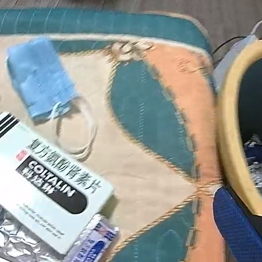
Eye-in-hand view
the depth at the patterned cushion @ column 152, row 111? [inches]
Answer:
Roughly 10.1 in.
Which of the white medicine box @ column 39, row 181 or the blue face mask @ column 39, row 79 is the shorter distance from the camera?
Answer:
The white medicine box.
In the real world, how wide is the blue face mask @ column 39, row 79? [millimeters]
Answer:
Roughly 54 mm.
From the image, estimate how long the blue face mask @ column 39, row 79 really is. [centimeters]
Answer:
Roughly 8.4 cm.
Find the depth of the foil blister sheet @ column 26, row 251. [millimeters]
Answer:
Roughly 193 mm.
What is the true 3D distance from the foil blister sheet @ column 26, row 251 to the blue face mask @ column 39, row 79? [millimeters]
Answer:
Roughly 157 mm.
